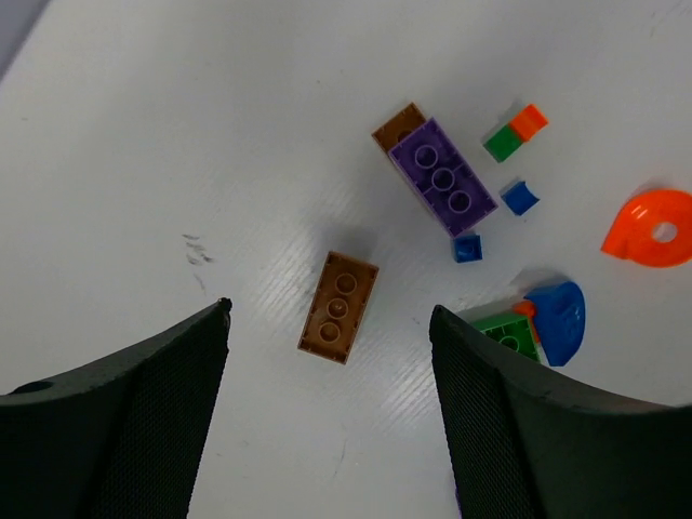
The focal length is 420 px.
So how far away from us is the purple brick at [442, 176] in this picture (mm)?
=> 244
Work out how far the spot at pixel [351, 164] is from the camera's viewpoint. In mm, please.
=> 273
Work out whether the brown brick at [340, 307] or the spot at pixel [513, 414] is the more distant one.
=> brown brick at [340, 307]
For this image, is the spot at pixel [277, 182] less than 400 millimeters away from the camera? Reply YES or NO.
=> YES
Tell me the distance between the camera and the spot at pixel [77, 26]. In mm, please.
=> 271
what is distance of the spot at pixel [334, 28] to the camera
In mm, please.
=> 262
